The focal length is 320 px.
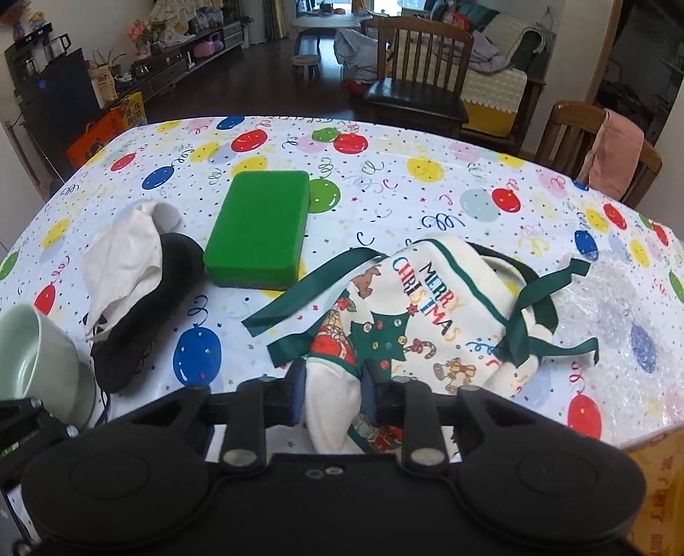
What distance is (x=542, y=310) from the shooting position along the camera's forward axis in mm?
199

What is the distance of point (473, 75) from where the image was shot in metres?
1.170

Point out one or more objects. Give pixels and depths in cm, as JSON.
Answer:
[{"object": "white cloth", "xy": [123, 261], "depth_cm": 17.5}]

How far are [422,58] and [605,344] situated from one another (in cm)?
151.7

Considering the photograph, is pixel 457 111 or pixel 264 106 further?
pixel 264 106

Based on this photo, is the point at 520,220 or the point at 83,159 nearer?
the point at 520,220

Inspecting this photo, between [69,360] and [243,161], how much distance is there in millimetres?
267

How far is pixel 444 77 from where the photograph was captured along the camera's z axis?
47.30 inches

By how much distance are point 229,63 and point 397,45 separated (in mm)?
2536

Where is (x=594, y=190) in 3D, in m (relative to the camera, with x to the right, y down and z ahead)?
(0.362, -0.140, 0.320)

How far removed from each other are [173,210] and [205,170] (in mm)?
97

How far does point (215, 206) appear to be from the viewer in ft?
0.924

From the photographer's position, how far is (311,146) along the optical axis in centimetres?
33.6

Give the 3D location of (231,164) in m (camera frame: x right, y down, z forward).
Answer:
(-0.117, -0.140, 0.321)

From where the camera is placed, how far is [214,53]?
8.358 ft

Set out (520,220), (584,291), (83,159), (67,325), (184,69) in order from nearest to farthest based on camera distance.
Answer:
(67,325), (584,291), (520,220), (83,159), (184,69)

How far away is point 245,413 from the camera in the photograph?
0.260ft

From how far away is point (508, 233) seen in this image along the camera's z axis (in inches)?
10.40
